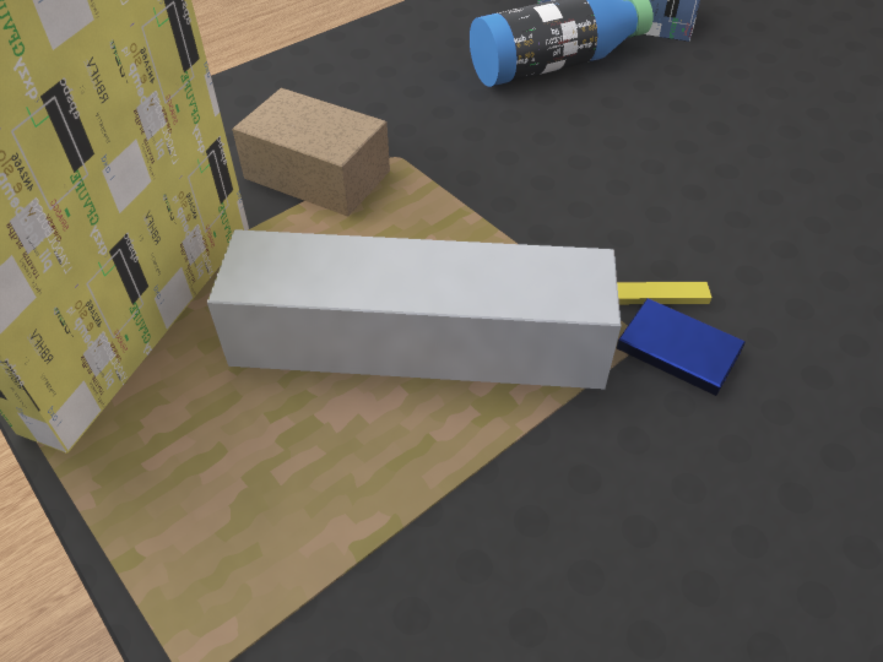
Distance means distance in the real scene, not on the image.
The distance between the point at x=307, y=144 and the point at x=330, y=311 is 15.3 cm.
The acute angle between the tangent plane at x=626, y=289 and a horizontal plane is 0 deg.
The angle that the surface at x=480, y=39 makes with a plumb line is 0 deg.
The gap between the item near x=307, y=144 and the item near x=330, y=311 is 7.3 cm.
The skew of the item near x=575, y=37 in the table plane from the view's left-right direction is 24 deg.
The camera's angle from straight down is 41 deg.
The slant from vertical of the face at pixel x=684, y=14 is 0 deg.
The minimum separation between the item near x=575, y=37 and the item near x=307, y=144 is 11.9 cm.
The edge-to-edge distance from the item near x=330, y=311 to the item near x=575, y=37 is 21.8 cm.
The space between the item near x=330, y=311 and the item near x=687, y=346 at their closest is 0.8 cm.
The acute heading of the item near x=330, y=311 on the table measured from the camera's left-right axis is 5 deg.
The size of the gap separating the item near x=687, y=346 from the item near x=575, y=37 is 23.1 cm.
